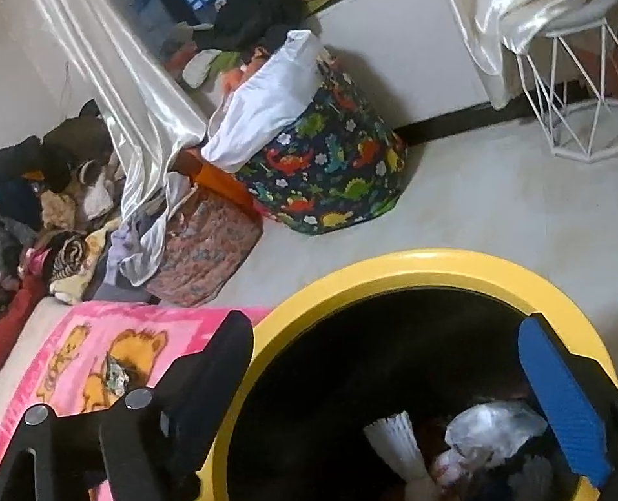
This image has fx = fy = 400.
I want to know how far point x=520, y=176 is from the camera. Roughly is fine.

Maybe 1020 mm.

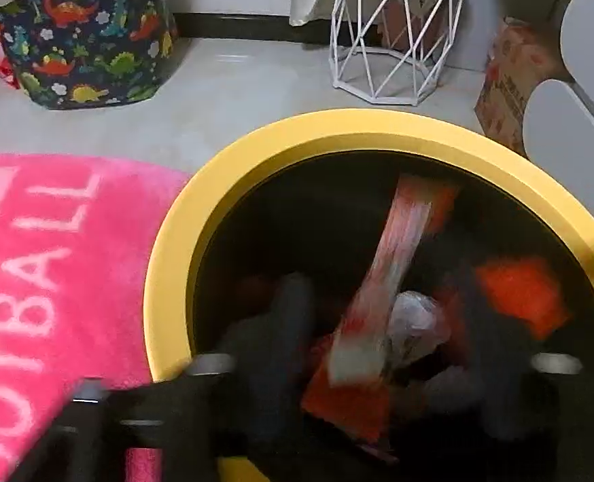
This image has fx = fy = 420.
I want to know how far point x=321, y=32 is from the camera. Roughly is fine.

Maybe 1274 mm.

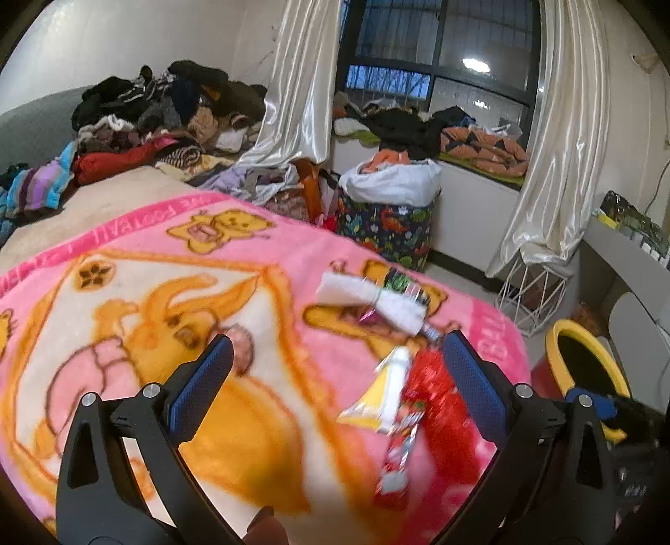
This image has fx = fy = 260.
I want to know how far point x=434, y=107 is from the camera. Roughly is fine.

Maybe 1801 mm.

